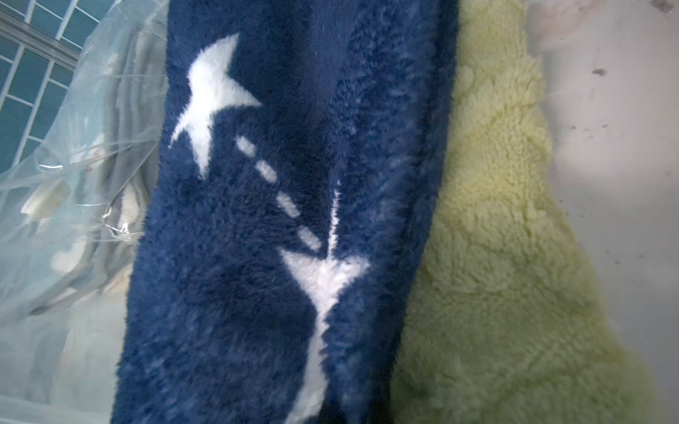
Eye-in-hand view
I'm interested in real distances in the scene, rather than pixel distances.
The estimated distance from the spot at (228, 293) to the spot at (621, 120) is seven inches.
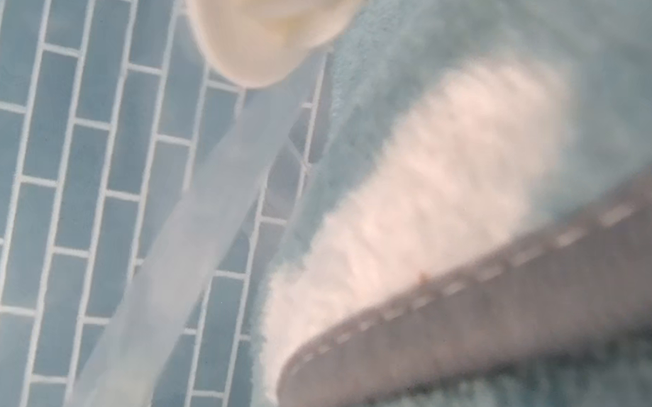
The estimated distance from the spot at (166, 109) to the spot at (87, 18) is five inches.
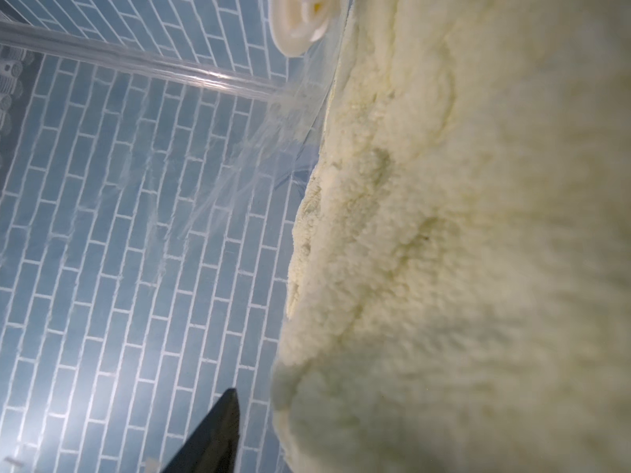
The estimated distance from the spot at (122, 391) to the spot at (9, 228) is sixteen inches.
